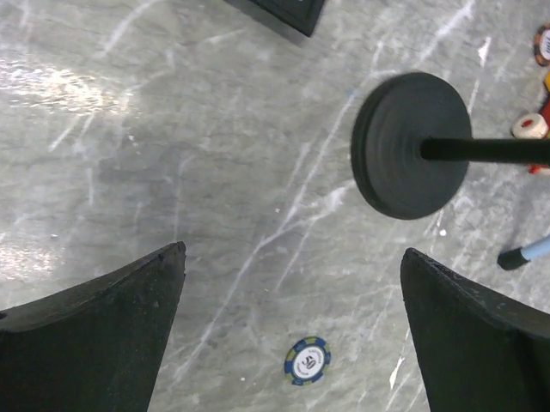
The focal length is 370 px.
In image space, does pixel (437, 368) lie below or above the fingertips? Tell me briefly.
Pixel (437, 368) appears below the fingertips in the picture.

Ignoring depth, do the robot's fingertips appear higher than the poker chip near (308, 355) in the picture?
Yes.

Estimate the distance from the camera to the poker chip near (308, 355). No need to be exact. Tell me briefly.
Estimated at 29 centimeters.

